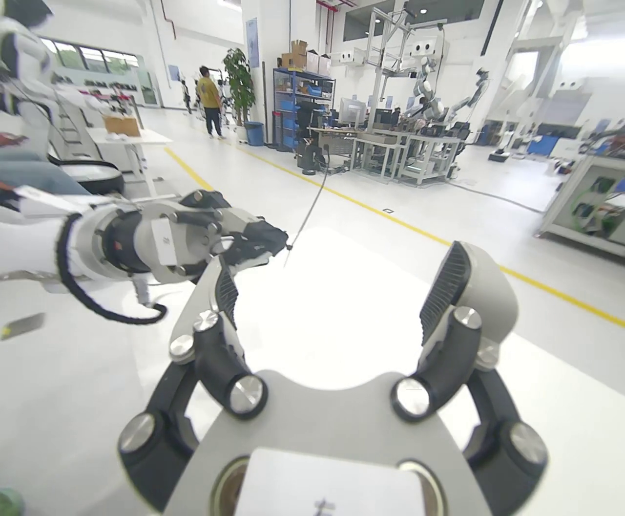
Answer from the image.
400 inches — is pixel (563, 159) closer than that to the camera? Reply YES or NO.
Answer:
YES.
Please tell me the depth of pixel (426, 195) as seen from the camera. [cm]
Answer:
353.1 centimetres.
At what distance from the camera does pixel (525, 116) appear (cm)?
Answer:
514.3 centimetres.
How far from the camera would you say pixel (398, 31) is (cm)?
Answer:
406.7 centimetres.
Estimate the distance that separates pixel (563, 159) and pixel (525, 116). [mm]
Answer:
1309 millimetres.
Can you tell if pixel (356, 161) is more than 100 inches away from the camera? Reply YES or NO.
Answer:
YES.
